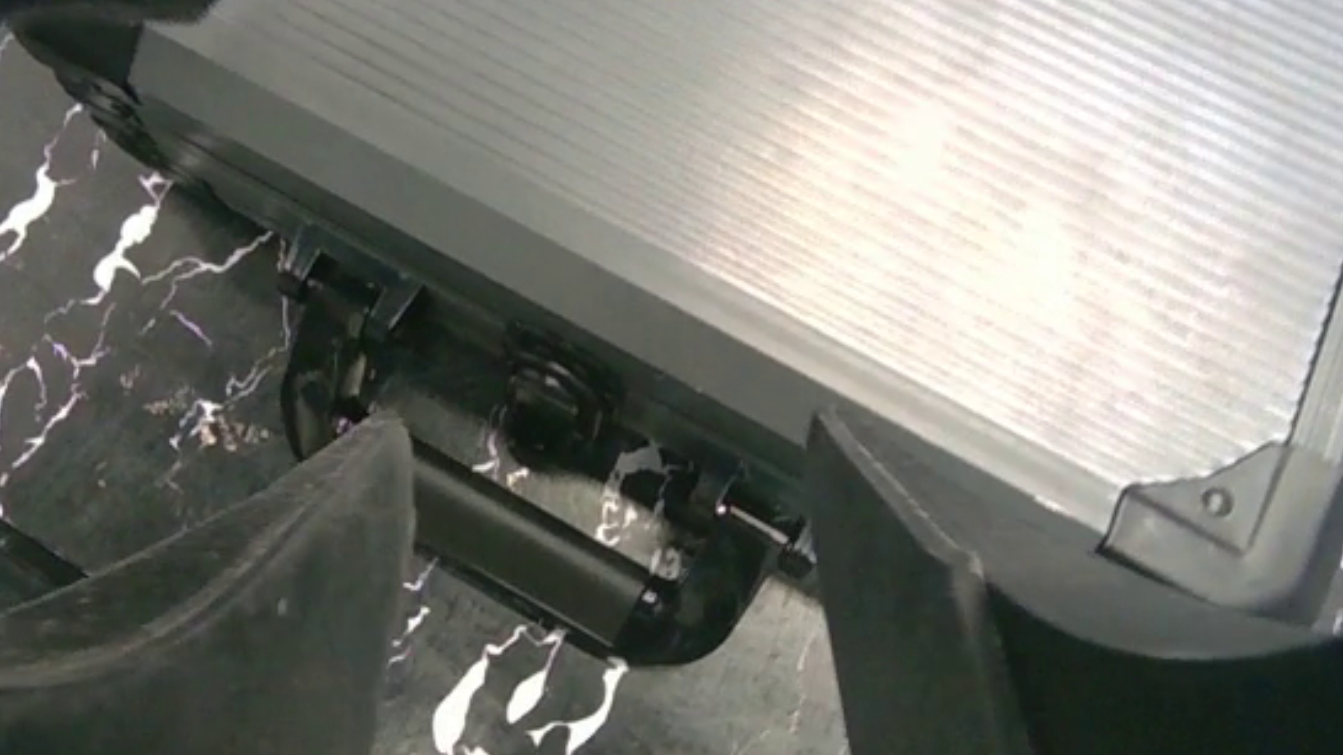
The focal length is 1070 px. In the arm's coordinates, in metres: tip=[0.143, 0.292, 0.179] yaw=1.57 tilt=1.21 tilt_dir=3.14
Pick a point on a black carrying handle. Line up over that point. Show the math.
Black carrying handle: at (564, 559)
Going straight down, the gripper lands at: (602, 542)
Offset right in the image ~ -0.010 m
Offset up in the image ~ -0.005 m
Image right, in the arm's axes = (cos(yaw), sin(yaw)) = (cos(1.57), sin(1.57)) = (0.001, 1.000)
Image up, in the arm's axes = (-sin(yaw), cos(yaw)) = (-1.000, 0.001)
Move = offset right * image right + offset up * image up = -0.010 * (0.001, 1.000) + (-0.005) * (-1.000, 0.001) = (0.005, -0.010) m
Goal = tip + move = (0.143, 0.292) + (0.005, -0.010) = (0.148, 0.282) m
Length of the move = sqrt(0.005**2 + (-0.010)**2) = 0.011 m
Already lined up (within 0.02 m)? 0.011 < 0.02, so yes
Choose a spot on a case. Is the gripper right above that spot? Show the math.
Case: at (810, 13)
Going straight down, the gripper lands at: (602, 542)
Offset right in the image ~ 0.047 m
Offset up in the image ~ 0.109 m
Image right, in the arm's axes = (cos(yaw), sin(yaw)) = (cos(1.57), sin(1.57)) = (0.001, 1.000)
Image up, in the arm's axes = (-sin(yaw), cos(yaw)) = (-1.000, 0.001)
Move = offset right * image right + offset up * image up = 0.047 * (0.001, 1.000) + 0.109 * (-1.000, 0.001) = (-0.109, 0.047) m
Goal = tip + move = (0.143, 0.292) + (-0.109, 0.047) = (0.034, 0.339) m
Length of the move = sqrt((-0.109)**2 + 0.047**2) = 0.119 m
Lined up (within 0.02 m)? 0.119 >= 0.02, so no
